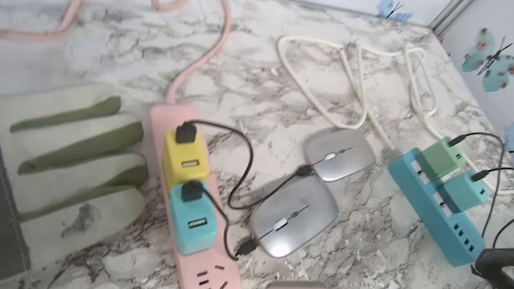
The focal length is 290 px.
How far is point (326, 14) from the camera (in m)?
0.541
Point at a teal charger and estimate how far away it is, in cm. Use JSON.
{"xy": [194, 214], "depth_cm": 20.2}
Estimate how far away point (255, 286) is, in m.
0.274
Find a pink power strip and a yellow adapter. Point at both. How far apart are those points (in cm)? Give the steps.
Pink power strip: pixel (208, 271), depth ≈ 23.4 cm
Yellow adapter: pixel (185, 165), depth ≈ 21.4 cm
Offset in the image plane ≈ 8.1 cm
Depth offset = 23.4 - 21.4 = 2.0 cm
Total distance = √(offset in the image plane² + depth offset²) = √(8.1² + 2.0²) = 8.3 cm
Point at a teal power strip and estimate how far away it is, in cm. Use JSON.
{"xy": [453, 231], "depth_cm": 38.6}
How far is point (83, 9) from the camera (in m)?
0.318
